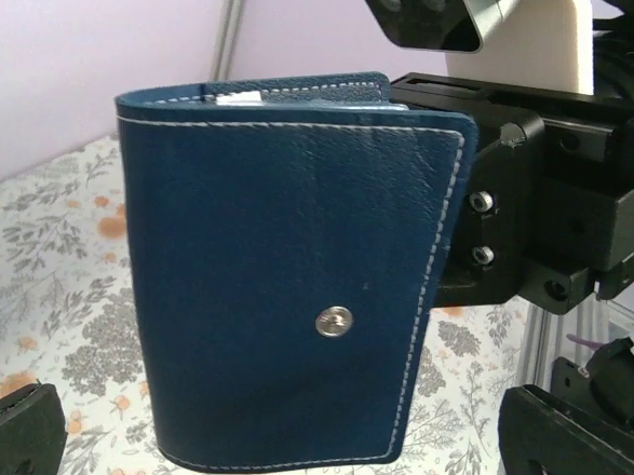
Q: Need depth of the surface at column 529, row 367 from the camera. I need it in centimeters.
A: Roughly 66.2 centimeters.
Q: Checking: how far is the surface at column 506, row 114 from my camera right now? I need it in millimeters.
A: Roughly 150 millimeters.
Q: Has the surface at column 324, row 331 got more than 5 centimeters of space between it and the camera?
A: Yes.
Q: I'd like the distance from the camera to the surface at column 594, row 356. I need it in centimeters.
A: Roughly 55.3 centimeters.
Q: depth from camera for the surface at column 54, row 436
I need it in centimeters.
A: Roughly 8.8 centimeters.
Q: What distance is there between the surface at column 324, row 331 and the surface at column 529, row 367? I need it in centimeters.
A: Roughly 63.5 centimeters.
